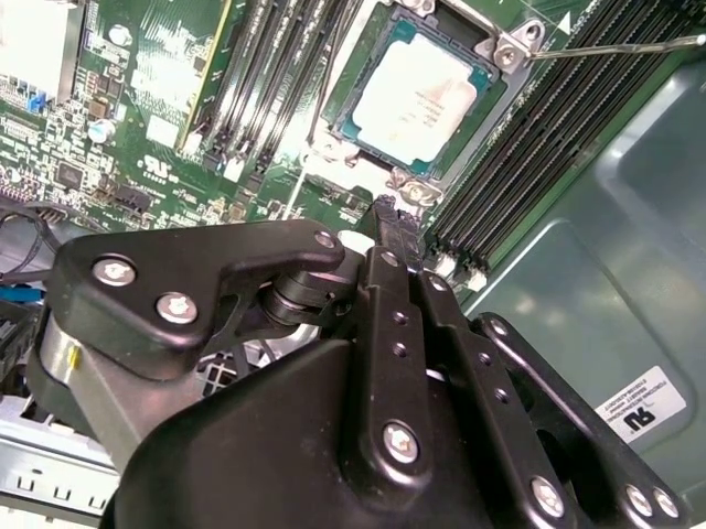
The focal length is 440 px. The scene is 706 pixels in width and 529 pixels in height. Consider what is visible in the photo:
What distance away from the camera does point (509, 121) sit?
0.20m

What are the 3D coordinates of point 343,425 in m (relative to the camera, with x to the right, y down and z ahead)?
(-0.001, 0.026, 0.068)

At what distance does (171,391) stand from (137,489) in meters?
0.02

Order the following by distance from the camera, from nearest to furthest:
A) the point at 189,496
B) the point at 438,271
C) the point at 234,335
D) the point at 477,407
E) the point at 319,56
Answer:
1. the point at 189,496
2. the point at 477,407
3. the point at 234,335
4. the point at 319,56
5. the point at 438,271

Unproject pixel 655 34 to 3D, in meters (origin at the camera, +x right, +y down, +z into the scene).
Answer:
(0.122, -0.091, 0.173)

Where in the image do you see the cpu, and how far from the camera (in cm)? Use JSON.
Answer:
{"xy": [414, 94], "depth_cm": 18.4}

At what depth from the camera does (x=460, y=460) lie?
7.4 centimetres

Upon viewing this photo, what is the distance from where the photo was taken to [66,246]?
7.0 cm

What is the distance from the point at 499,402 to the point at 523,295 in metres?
0.15

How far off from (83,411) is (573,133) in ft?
0.69

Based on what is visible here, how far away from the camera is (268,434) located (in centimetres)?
6.2

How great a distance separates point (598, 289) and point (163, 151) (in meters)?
0.20

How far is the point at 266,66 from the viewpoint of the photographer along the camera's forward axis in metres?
0.18

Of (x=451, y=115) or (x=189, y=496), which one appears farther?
(x=451, y=115)

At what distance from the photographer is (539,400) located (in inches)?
4.02

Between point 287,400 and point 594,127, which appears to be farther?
point 594,127

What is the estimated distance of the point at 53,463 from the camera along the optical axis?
8.80 inches

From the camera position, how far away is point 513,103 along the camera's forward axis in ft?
0.63
